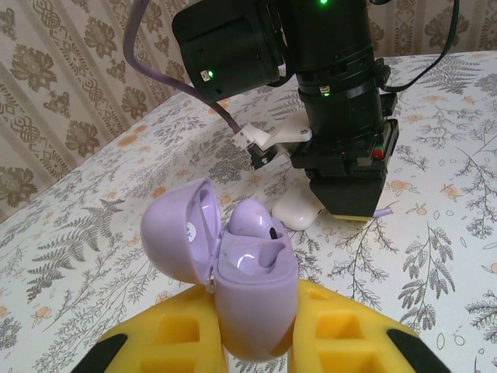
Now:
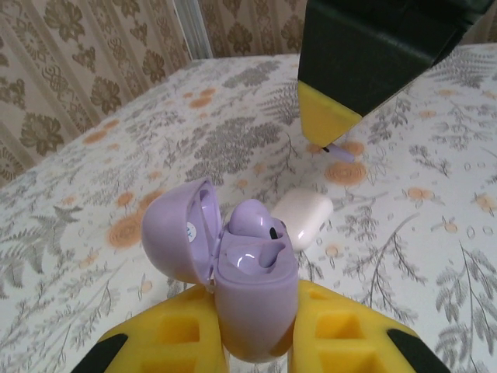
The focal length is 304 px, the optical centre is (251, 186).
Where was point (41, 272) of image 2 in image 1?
[98, 250]
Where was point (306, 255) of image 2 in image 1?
[307, 233]
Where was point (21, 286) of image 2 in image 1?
[83, 260]
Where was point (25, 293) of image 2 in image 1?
[87, 265]
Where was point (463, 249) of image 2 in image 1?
[429, 227]
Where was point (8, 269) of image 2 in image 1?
[71, 248]
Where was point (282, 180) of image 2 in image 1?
[289, 175]
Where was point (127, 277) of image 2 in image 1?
hidden
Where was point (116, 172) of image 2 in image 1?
[149, 170]
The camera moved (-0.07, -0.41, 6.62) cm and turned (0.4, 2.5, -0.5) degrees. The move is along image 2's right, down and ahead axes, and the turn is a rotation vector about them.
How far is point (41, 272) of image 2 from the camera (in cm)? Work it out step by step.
Same point in image 1: (98, 250)
Lens distortion: small
Without the rotation = (98, 250) rotated by (-0.4, -2.5, 0.5) degrees = (80, 252)
Parallax in x = 80 - 41 = 39 px
Pixels from centre = 80 - 251 = -171 px
Depth = (focal length * move right - pixels from centre * move ahead) / parallax = (304 * (-0.07) - (-171) * 6.62) / 39 = (-21.28 - (-1132.02)) / 39 = 1110.74 / 39 = 28.5 cm
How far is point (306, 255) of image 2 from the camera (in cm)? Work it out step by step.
Same point in image 1: (307, 233)
Lens distortion: small
Without the rotation = (307, 233) rotated by (-0.4, -2.5, 0.5) degrees = (293, 235)
Parallax in y = 235 - 255 = -20 px
Pixels from centre = 235 - 186 = 49 px
Depth = (focal length * move down - pixels from centre * move ahead) / parallax = (304 * (-0.41) - 49 * 6.62) / (-20) = (-124.64 - 324.38) / (-20) = -449.02 / (-20) = 22.5 cm
